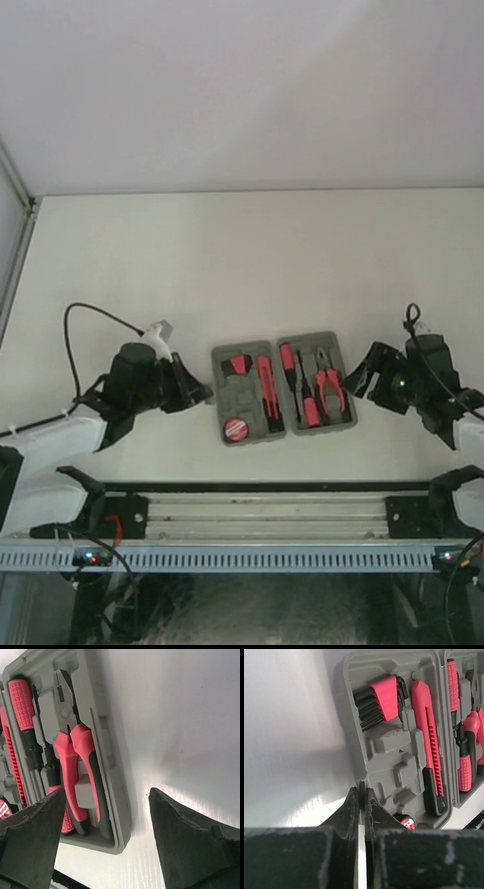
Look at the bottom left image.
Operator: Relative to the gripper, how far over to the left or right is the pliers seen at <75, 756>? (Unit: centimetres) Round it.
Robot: left: 3
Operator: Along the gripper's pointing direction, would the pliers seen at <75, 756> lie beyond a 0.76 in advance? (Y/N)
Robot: Y.
